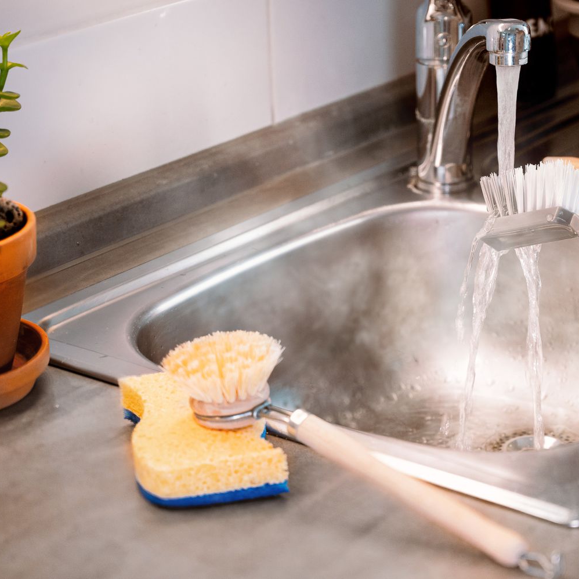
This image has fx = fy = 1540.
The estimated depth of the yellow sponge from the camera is 86.8 cm.
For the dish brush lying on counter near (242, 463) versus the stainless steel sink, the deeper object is the stainless steel sink.
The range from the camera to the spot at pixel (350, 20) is 133.0 cm.
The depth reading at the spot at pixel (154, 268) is 112.9 cm.
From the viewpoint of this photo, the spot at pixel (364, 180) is 130.6 cm away.
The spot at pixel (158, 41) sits 116.4 cm from the camera.
